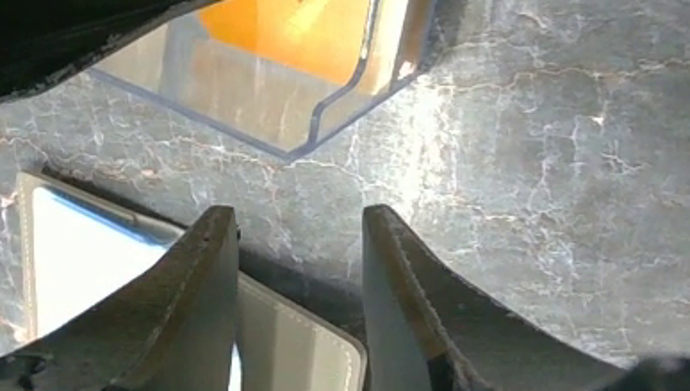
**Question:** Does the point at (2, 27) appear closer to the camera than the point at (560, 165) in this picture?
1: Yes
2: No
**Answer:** 1

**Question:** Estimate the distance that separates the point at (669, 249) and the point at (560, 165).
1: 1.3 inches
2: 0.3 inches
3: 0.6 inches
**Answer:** 1

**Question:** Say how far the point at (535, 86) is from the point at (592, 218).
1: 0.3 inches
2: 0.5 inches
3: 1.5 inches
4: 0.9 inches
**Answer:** 3

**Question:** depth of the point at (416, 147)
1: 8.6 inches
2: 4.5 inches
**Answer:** 1

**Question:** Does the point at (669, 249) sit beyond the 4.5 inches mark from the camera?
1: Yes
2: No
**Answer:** 1

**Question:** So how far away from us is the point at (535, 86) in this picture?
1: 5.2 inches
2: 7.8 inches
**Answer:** 2

